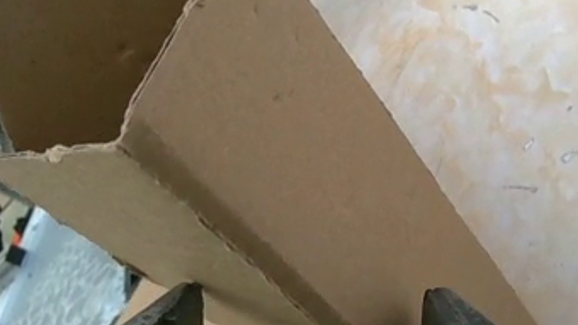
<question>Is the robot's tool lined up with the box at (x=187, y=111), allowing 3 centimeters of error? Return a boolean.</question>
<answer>False</answer>
